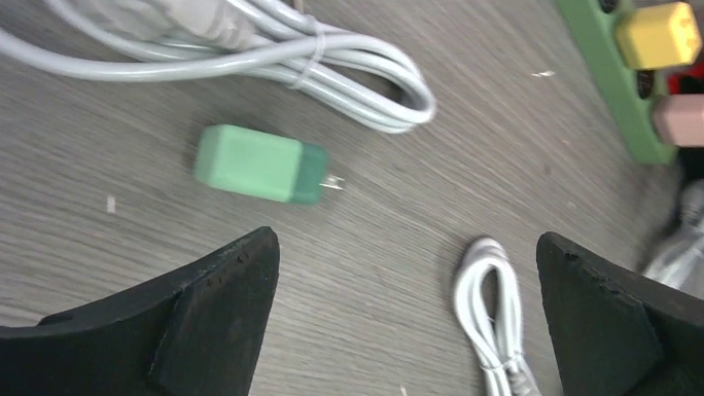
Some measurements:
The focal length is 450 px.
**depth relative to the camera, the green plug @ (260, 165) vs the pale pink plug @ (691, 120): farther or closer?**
closer

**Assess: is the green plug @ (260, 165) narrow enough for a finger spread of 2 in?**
yes

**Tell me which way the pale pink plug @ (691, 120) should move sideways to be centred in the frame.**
left

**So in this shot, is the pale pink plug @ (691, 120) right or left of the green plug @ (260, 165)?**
right

